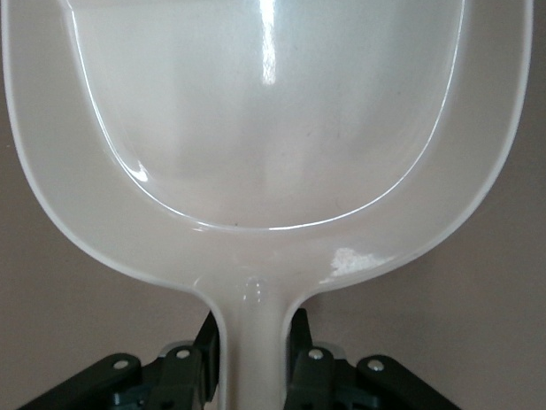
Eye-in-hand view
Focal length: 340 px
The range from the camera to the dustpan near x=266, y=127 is 7 inches.
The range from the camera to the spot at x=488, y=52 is 6 inches.
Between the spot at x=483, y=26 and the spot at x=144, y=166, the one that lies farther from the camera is the spot at x=144, y=166.
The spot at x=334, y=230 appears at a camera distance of 7 inches.
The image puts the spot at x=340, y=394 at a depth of 4 inches.
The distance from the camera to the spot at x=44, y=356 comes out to 10 inches.
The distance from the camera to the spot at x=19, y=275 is 9 inches.
